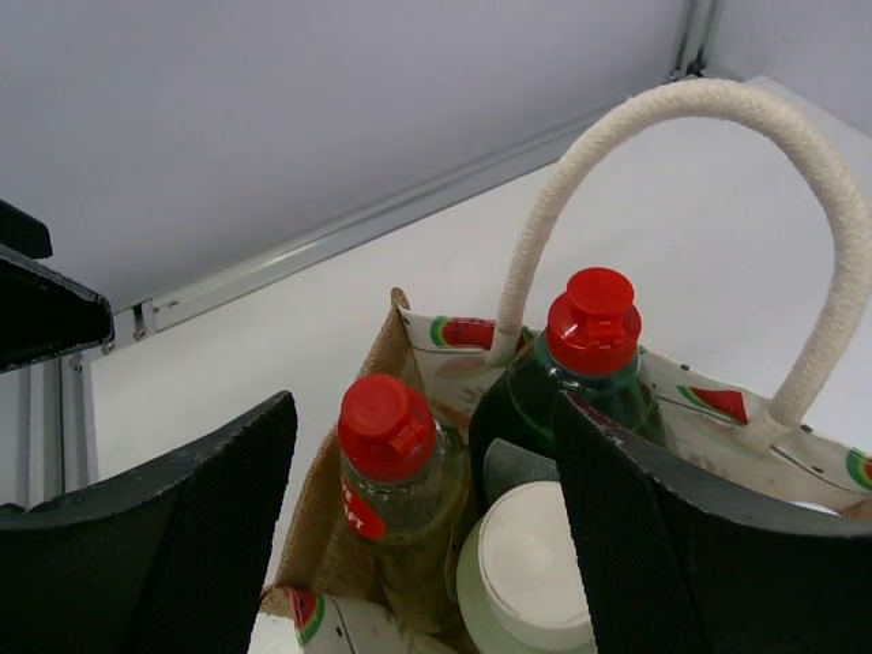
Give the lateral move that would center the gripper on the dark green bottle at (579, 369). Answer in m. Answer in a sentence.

With respect to the gripper tips, the lateral displacement of the dark green bottle at (579, 369) is 0.051m right.

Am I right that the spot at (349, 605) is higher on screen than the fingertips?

No.

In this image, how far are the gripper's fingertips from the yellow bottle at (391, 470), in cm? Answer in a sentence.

The gap between the jaw tips and the yellow bottle at (391, 470) is about 2.7cm.

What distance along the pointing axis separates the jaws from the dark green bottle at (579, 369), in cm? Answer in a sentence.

Measured along the approach axis, the fingertips are short of the dark green bottle at (579, 369) by 2.2cm.

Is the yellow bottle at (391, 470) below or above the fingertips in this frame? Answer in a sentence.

The yellow bottle at (391, 470) appears below the fingertips in the frame.

